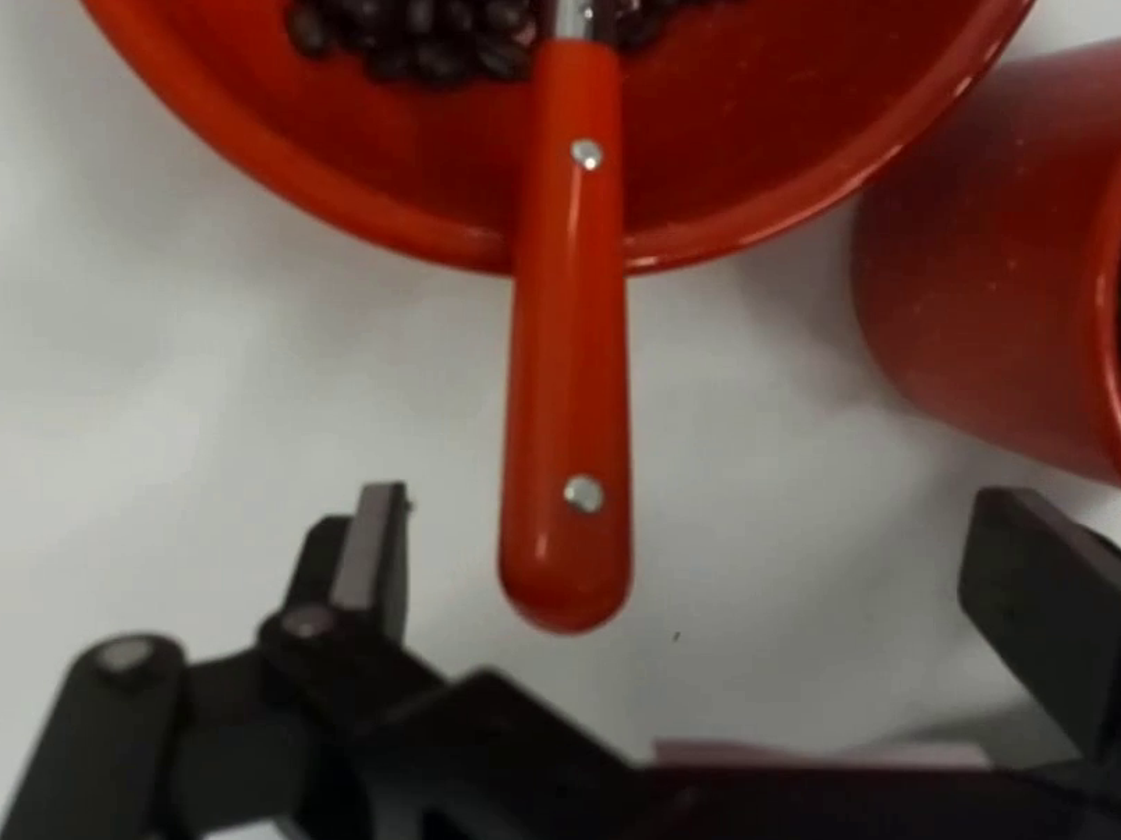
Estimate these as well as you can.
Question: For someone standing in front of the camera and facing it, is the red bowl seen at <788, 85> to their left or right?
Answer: Left.

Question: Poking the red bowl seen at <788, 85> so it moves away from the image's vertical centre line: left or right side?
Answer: Left.

